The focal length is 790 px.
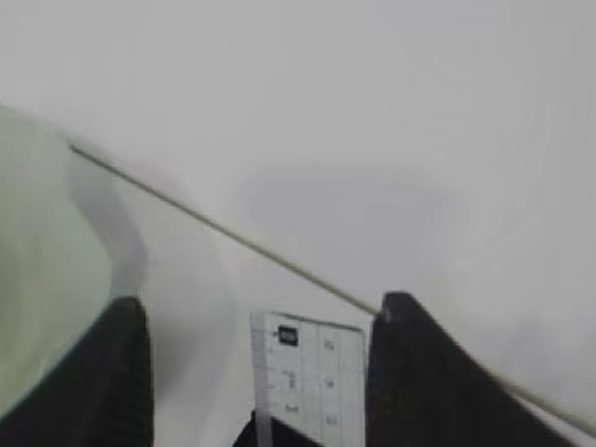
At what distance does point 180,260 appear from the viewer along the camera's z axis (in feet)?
1.181

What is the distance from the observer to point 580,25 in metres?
0.437

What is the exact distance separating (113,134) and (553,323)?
0.747ft

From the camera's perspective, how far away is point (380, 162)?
388 millimetres

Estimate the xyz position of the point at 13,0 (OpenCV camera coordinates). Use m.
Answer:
(-0.173, -0.135, 0.468)

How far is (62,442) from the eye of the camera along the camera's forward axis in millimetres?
80

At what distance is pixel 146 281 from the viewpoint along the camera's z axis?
1.163 feet

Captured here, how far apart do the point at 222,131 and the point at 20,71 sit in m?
0.126

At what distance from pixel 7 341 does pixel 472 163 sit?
226 mm

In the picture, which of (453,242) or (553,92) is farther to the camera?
(553,92)

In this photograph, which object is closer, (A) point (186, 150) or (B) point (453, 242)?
(B) point (453, 242)

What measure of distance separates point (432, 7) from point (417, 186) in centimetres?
13.0

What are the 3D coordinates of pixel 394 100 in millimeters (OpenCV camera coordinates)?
(50, -64, 410)

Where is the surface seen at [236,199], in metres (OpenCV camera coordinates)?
(-0.029, -0.012, 0.378)

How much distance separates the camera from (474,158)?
1.270ft

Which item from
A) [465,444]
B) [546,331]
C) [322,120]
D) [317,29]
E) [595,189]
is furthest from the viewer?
[317,29]

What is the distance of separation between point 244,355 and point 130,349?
23.5cm

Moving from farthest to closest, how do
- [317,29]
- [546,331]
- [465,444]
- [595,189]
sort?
1. [317,29]
2. [595,189]
3. [546,331]
4. [465,444]

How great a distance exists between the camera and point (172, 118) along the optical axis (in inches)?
16.10

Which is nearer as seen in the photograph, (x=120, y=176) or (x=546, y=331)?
(x=546, y=331)

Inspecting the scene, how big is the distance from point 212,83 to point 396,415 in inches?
13.32

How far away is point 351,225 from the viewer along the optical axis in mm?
368

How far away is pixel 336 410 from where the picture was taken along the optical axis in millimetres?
193
